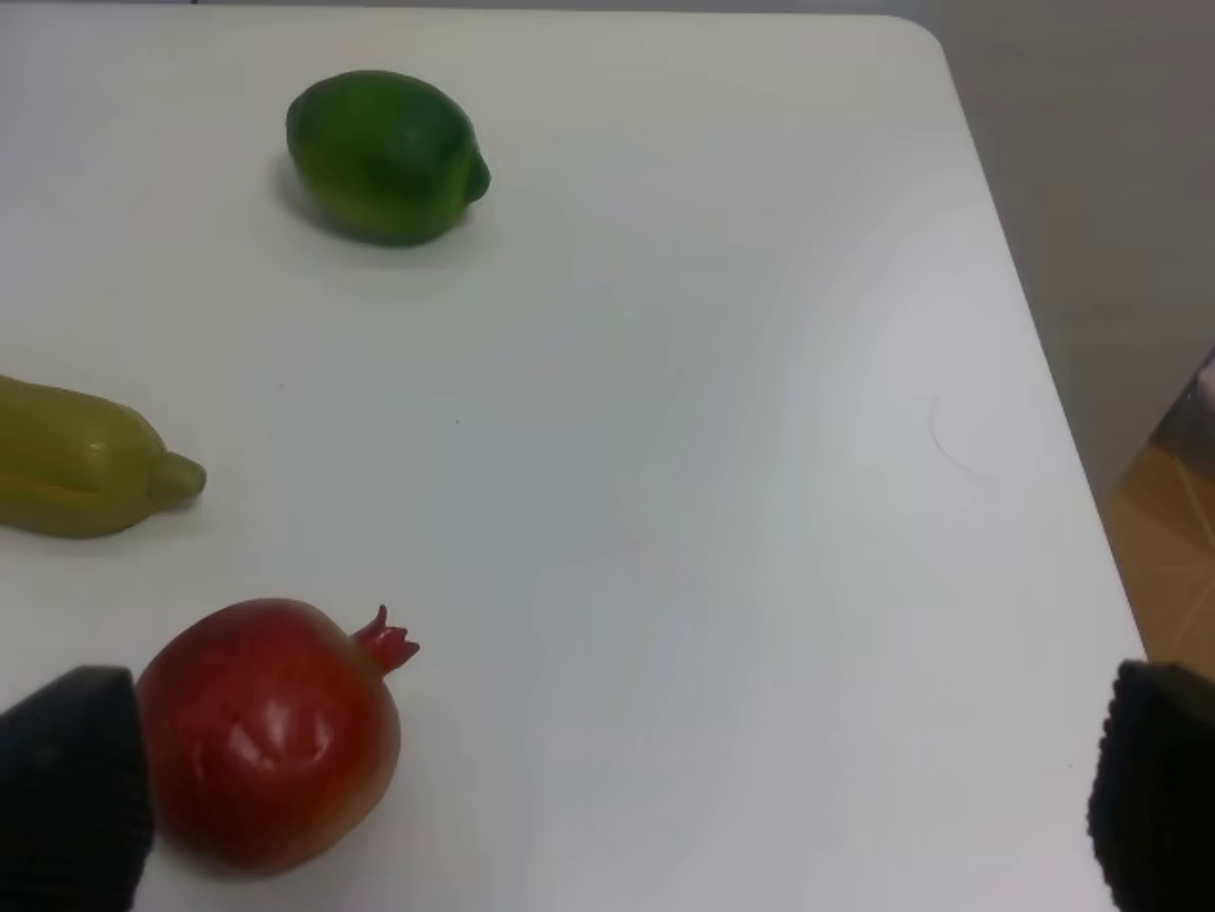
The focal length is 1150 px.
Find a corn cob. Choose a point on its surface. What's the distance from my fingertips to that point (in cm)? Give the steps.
Where the fingertips would meet: pixel (635, 745), depth ≈ 12.0 cm
Corn cob: pixel (78, 456), depth ≈ 41.1 cm
Forward = object depth - fingertip depth = 41.1 - 12.0 = 29.1 cm
Right of the fingertips ≈ -19.0 cm
Down from the fingertips ≈ -3.0 cm
Total distance = √(forward² + right² + down²) = √(29.1² + (-19.0)² + (-3.0)²) = 34.9 cm
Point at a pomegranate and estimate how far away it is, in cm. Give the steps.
Location: (266, 732)
Opposite edges: (260, 875), (282, 599)
Size in pixels = √((282 - 260)² + (875 - 599)²) = 277 px
Real size ≈ 7.6 cm
Distance = focal length × real size / size in pixels = 1150 × 7.6 / 277 = 31.6 cm
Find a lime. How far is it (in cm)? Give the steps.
Location: (386, 158)
Opposite edges: (355, 70), (418, 243)
Size in pixels = √((418 - 355)² + (243 - 70)²) = 184 px
Real size ≈ 7.9 cm
Distance = focal length × real size / size in pixels = 1150 × 7.9 / 184 = 49.4 cm
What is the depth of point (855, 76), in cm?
64.2
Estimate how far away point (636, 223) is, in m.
0.56
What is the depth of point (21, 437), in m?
0.41
